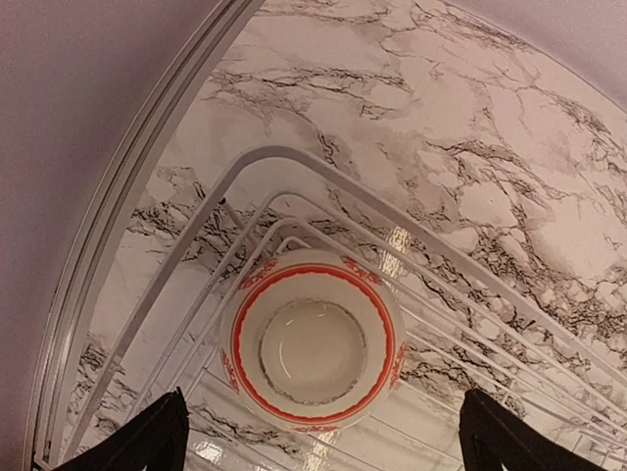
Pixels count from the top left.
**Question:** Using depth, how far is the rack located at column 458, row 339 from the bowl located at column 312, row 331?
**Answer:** ~5.7 in

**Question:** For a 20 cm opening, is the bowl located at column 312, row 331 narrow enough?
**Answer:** Yes

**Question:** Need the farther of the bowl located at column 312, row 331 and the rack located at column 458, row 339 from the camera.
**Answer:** The rack

